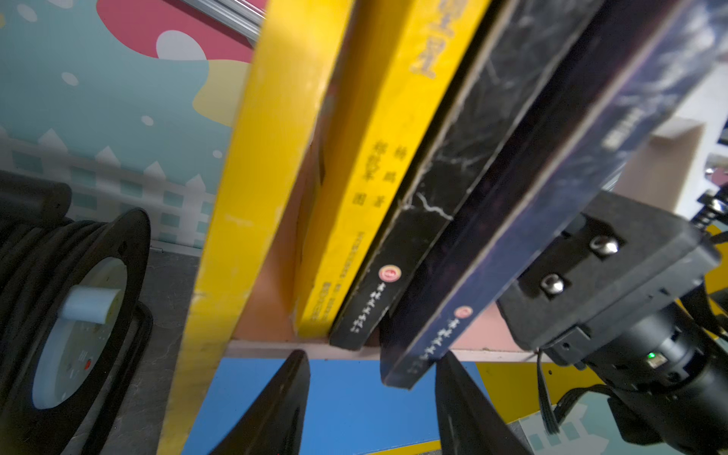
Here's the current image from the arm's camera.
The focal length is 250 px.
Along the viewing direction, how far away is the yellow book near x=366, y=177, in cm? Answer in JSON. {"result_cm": 6}
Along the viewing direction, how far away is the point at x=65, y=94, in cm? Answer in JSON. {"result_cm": 34}
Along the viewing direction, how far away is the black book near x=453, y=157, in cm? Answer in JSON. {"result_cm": 5}
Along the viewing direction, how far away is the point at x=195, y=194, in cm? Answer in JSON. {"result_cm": 47}
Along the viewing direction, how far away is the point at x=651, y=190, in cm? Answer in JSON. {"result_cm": 13}
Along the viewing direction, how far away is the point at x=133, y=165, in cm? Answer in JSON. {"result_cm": 42}
